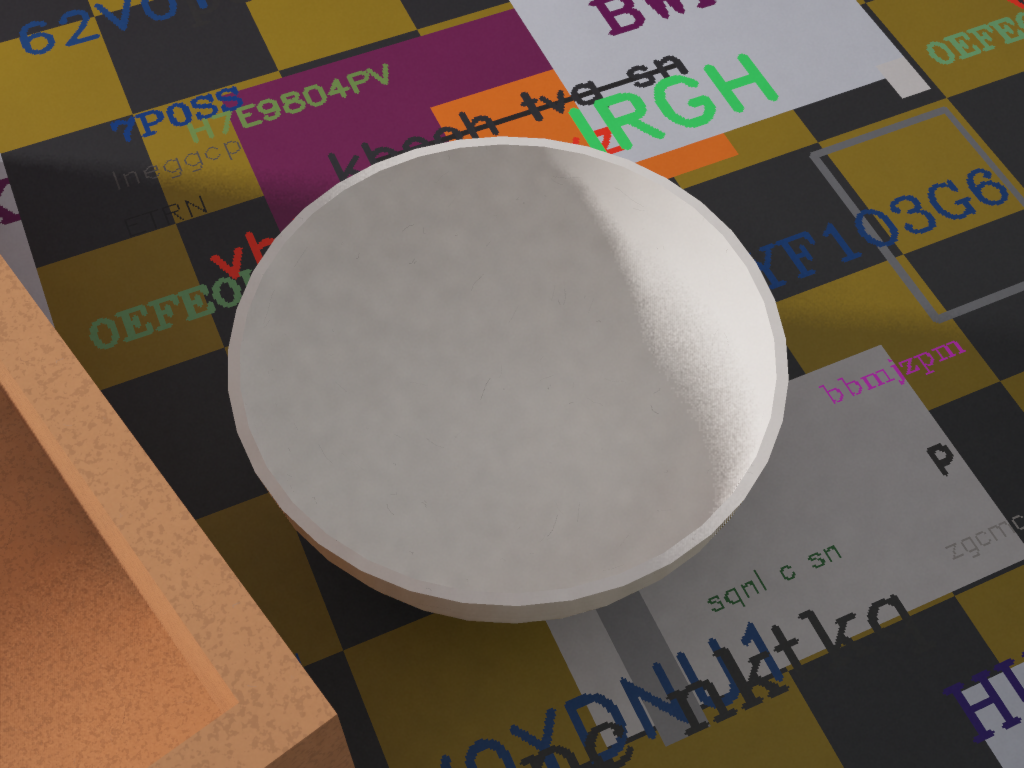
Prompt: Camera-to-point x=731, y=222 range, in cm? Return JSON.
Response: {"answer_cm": 42.2}

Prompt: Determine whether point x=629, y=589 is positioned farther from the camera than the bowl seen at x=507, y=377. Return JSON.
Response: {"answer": false}

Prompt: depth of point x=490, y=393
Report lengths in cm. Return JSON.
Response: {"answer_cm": 38.1}

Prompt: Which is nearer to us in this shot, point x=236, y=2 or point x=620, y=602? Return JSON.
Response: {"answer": "point x=620, y=602"}

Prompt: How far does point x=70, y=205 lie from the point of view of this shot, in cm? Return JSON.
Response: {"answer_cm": 42.2}

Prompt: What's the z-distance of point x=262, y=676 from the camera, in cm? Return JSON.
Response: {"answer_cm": 21.4}

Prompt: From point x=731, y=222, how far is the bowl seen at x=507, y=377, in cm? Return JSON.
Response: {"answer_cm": 9.8}

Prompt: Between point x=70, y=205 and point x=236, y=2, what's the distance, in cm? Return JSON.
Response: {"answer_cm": 10.7}

